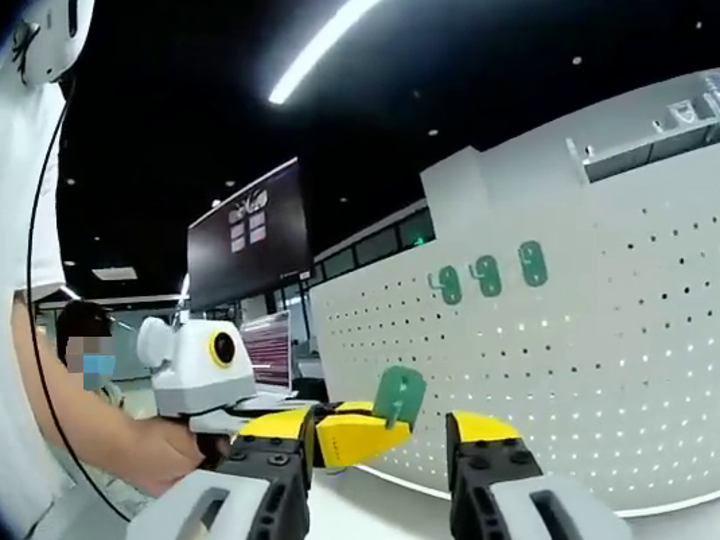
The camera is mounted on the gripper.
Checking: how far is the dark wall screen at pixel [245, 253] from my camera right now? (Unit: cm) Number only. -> 81
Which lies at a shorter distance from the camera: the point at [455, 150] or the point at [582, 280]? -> point at [582, 280]
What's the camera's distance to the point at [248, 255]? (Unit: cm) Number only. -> 80
